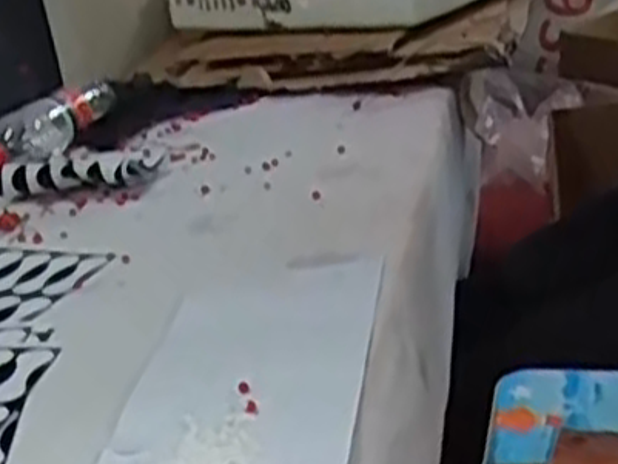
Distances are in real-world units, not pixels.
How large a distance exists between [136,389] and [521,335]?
0.71 meters

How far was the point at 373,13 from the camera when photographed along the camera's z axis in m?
1.39

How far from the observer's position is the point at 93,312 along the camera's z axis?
0.80 metres

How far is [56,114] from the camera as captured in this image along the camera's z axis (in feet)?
4.01

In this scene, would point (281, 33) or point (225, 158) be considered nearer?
point (225, 158)

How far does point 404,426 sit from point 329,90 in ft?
2.13

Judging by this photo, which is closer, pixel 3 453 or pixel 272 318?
pixel 3 453

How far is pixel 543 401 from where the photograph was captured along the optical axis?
3.106 ft

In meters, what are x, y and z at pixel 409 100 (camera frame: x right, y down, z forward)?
(0.108, -0.142, 1.149)

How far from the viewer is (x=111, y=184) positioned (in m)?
1.04

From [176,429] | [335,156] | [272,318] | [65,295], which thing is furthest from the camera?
[335,156]

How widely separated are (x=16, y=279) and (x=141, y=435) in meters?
0.31

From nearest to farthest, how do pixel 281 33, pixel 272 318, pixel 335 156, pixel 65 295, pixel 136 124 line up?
1. pixel 272 318
2. pixel 65 295
3. pixel 335 156
4. pixel 136 124
5. pixel 281 33

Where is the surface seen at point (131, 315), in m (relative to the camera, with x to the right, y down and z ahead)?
(-0.129, 0.060, 0.784)

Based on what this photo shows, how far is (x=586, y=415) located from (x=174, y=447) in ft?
1.51

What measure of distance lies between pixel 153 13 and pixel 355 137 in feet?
2.25

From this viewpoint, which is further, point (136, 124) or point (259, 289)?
point (136, 124)

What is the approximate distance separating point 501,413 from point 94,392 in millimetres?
395

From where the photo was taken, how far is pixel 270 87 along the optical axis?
4.197ft

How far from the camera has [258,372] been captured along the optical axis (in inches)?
26.23

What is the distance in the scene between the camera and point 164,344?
73.4 cm

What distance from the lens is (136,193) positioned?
3.411ft

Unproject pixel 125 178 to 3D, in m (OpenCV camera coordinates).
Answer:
(-0.178, -0.053, 1.050)
